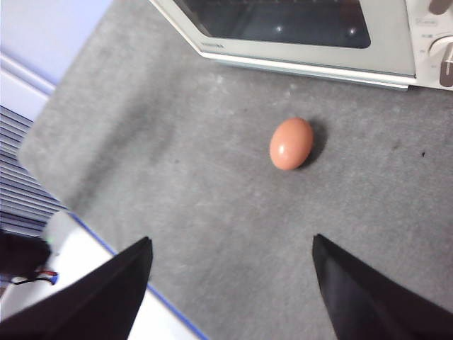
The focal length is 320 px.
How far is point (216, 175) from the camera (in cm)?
41.1
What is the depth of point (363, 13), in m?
0.249
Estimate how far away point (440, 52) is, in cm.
23.9
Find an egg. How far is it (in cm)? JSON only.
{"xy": [291, 142], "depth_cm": 33.1}
